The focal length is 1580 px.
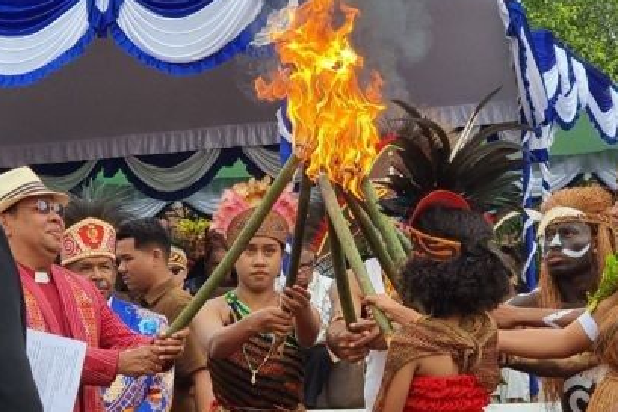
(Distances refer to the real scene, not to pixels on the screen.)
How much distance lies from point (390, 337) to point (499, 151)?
92 cm

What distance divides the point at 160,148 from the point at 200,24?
4499 millimetres

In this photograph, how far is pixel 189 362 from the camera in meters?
6.86

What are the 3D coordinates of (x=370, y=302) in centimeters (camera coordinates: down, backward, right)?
(32, -519, 20)

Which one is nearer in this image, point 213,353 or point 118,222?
point 213,353

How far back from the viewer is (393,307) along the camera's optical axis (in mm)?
5271

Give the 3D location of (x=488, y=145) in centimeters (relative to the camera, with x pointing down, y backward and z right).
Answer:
(-22, -580, 66)

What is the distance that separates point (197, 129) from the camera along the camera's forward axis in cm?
1492

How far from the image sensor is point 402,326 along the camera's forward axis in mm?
5270

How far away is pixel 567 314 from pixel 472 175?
76cm

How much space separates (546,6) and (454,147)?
28.4 metres

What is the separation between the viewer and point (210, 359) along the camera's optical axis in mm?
6004

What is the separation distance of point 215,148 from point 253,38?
4.38 metres

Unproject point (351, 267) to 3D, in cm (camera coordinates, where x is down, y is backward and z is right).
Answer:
(21, -537, 14)

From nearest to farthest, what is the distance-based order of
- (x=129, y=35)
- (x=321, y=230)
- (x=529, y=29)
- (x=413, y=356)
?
(x=413, y=356)
(x=321, y=230)
(x=129, y=35)
(x=529, y=29)

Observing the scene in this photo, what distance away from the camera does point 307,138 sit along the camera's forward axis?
5175mm

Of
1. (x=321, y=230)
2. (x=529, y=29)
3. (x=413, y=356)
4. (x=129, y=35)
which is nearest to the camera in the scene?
(x=413, y=356)

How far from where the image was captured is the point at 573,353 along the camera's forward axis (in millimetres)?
5346

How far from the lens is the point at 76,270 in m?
6.91

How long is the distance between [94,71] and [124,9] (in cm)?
384

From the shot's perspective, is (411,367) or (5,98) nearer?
(411,367)

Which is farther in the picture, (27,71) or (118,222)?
(27,71)

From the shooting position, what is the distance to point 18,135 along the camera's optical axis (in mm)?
15194
